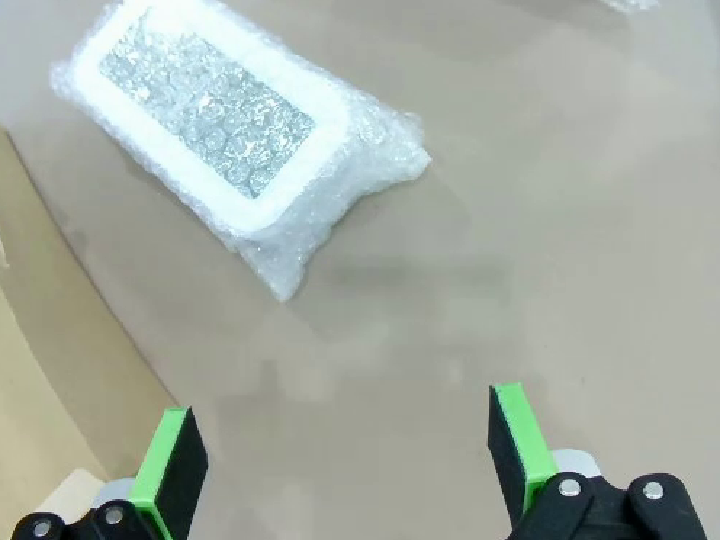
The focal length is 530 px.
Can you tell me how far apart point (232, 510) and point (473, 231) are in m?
0.19

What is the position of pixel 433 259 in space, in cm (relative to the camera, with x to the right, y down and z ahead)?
(3.5, -0.5, 24.8)

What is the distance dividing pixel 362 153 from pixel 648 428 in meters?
0.19

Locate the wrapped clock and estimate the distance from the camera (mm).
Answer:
(209, 124), 207 mm

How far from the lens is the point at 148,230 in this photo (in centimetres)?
26.7

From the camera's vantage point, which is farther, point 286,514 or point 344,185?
point 286,514

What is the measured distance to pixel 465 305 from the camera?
24.5 centimetres

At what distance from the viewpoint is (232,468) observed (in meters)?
0.25

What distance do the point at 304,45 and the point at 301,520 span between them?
24.7cm

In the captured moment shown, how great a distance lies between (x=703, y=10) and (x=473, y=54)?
6.01 inches

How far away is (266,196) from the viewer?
20.3cm

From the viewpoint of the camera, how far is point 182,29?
0.21m

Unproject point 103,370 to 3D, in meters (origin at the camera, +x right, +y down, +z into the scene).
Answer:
(-0.117, 0.047, 0.220)

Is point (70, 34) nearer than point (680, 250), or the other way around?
point (680, 250)

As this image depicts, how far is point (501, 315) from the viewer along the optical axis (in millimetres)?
242

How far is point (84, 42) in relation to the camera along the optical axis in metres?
0.22

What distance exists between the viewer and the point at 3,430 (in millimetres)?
266

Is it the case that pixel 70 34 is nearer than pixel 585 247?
No
